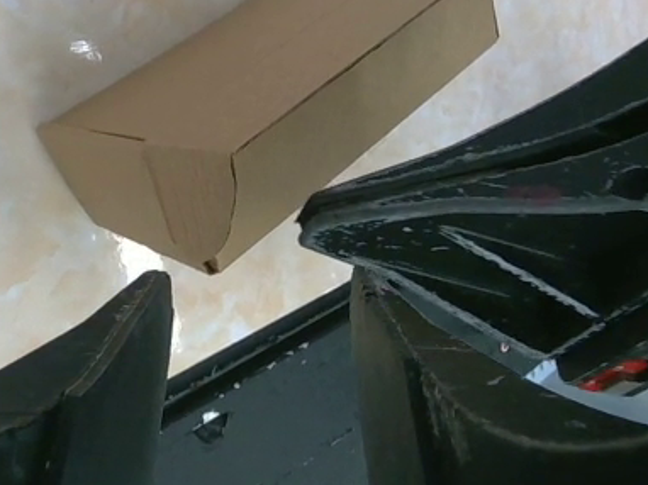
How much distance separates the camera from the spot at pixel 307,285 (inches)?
14.5 in
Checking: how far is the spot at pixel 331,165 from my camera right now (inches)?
8.9 in
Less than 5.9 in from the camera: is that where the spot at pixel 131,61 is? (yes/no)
no
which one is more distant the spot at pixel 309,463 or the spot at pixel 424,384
the spot at pixel 309,463
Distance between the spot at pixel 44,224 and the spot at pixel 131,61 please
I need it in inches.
3.2 in
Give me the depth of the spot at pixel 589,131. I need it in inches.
6.4 in
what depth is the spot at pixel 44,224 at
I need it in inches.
10.6 in
